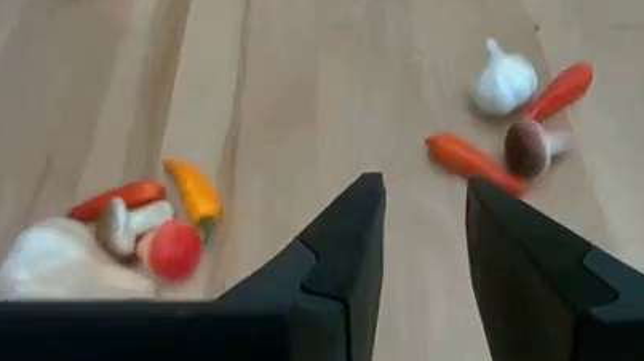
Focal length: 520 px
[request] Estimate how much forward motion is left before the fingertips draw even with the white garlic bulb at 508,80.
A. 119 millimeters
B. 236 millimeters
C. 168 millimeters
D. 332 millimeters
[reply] C
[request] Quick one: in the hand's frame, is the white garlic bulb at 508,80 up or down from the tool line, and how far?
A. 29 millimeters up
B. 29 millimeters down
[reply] B
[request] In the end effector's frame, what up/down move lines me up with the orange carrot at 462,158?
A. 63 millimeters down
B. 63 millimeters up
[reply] A
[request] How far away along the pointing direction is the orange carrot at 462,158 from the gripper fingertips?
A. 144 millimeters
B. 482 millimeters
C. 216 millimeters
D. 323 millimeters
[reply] A
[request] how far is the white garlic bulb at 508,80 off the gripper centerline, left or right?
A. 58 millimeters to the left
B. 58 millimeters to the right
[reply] B
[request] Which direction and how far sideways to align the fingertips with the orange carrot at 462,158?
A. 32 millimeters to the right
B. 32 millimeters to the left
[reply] A
